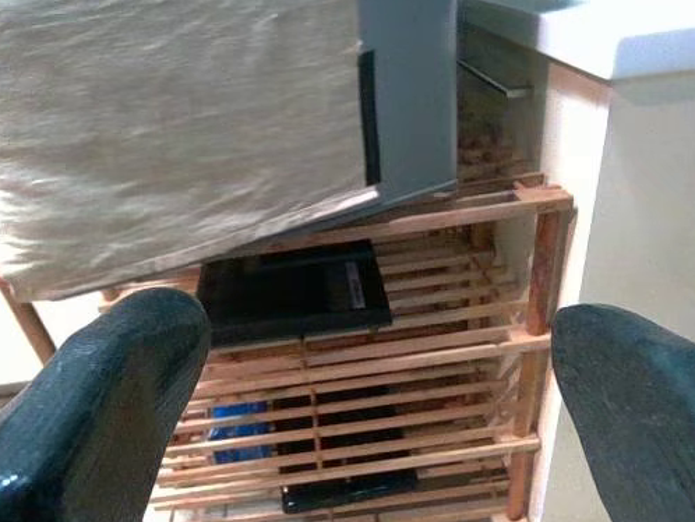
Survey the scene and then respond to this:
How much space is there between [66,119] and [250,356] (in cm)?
38.7

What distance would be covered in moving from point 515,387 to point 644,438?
2.519 ft

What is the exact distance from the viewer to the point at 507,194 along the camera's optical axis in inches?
23.87

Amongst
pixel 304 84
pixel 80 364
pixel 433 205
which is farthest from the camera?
pixel 433 205

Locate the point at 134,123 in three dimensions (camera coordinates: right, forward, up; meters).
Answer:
(-0.161, 0.426, 0.104)

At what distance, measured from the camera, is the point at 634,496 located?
0.258ft

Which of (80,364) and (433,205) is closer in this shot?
(80,364)

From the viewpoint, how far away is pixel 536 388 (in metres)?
0.742

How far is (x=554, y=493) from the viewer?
80.4 centimetres

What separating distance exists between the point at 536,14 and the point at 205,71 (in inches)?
14.48

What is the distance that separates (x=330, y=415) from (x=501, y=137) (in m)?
0.473

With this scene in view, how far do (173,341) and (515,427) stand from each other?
2.549ft

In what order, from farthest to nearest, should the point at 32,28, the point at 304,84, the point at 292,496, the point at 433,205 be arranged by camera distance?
the point at 292,496 → the point at 433,205 → the point at 304,84 → the point at 32,28

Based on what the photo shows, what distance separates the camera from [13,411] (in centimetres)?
6.2

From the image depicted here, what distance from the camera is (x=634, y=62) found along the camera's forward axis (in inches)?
18.90

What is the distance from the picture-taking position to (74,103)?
0.406m

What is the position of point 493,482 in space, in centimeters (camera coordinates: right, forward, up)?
(23.8, 94.2, -36.3)

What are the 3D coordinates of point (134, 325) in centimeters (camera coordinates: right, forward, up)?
(-3.0, 7.9, -0.9)

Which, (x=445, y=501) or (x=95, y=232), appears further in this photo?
(x=445, y=501)

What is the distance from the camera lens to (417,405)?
88.5 centimetres

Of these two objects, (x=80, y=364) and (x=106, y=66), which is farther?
(x=106, y=66)

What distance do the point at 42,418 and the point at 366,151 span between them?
0.469 m

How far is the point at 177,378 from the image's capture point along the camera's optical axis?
9.1 centimetres
